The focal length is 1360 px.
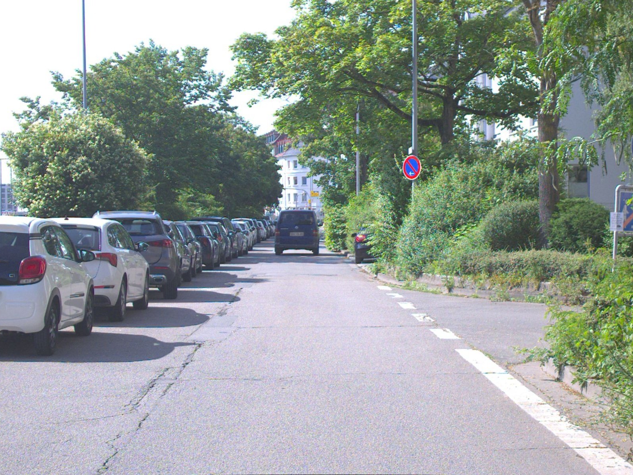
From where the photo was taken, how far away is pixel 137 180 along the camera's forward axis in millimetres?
33215

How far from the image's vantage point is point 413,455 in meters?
8.74

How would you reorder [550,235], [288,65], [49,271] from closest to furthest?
[49,271] → [550,235] → [288,65]

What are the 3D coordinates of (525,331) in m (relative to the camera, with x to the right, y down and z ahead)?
(2.78, 1.25, 18.06)

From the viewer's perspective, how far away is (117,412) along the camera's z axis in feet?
34.5

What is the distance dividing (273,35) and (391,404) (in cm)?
2755

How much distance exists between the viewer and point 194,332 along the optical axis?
17921mm

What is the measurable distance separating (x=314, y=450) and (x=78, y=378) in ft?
14.7

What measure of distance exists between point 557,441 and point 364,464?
157cm

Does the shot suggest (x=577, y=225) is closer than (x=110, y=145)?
Yes

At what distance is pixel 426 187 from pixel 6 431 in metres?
24.6

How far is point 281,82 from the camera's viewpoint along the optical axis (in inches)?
1460

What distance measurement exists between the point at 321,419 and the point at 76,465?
243 cm

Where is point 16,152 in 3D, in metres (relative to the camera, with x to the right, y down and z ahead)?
(-7.43, -2.09, 33.65)

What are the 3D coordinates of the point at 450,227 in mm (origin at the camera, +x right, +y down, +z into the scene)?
(3036, -238, 30839)

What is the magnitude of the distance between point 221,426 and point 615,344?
330 centimetres

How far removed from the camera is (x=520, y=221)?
90.2ft

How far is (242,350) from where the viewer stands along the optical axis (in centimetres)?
1553

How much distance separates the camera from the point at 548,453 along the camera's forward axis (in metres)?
8.68

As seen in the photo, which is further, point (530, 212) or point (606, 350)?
point (530, 212)

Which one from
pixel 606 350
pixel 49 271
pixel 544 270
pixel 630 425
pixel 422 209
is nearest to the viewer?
pixel 630 425

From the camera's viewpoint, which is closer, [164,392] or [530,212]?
[164,392]

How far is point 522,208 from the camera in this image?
1088 inches
